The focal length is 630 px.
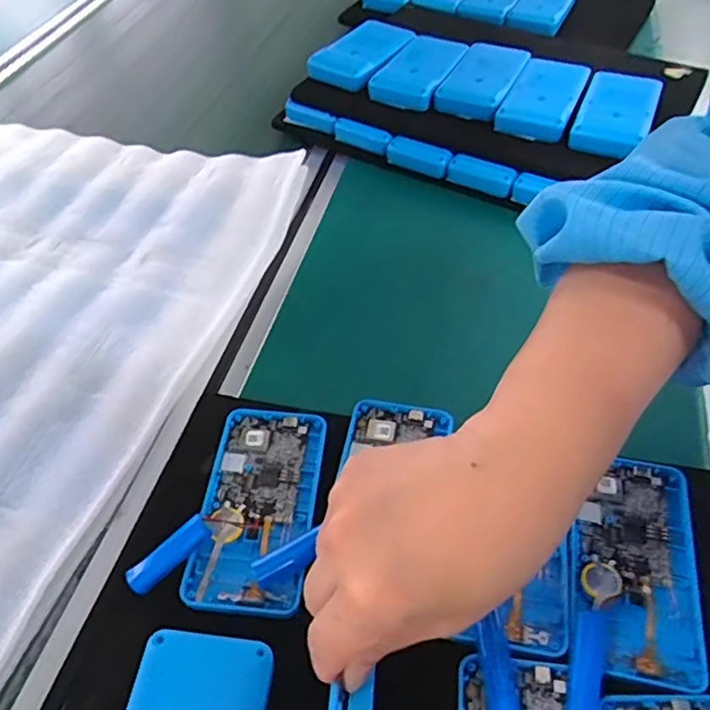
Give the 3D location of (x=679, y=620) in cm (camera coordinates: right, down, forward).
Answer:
(16.1, 13.2, 31.4)

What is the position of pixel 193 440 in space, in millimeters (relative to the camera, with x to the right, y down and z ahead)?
(-101, 54, 397)

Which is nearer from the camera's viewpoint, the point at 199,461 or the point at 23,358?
the point at 199,461

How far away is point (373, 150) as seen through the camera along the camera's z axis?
23.62 inches

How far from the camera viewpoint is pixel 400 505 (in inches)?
8.60

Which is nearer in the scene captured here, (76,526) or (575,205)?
(575,205)

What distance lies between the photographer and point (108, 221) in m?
0.531

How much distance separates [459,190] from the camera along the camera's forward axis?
573 millimetres

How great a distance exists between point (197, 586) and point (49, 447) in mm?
131

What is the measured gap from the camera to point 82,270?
1.594 feet

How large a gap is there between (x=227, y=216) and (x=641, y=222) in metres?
0.352

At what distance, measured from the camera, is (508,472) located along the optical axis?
0.218 metres

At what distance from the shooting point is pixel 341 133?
2.006 ft

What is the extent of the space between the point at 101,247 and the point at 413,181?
0.918 feet

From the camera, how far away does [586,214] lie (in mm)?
253

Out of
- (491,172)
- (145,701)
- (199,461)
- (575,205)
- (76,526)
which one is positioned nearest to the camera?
(575,205)

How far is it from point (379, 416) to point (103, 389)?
180 millimetres

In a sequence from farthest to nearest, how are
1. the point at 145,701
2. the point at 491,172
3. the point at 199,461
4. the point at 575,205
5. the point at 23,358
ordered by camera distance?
1. the point at 491,172
2. the point at 23,358
3. the point at 199,461
4. the point at 145,701
5. the point at 575,205

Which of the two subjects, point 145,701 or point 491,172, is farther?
point 491,172

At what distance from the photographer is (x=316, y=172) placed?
629 mm

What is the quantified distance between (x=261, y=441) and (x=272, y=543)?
0.064 meters

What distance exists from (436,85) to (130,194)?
0.298 m

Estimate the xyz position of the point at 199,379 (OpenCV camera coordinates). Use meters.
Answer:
(-0.105, 0.017, 0.424)
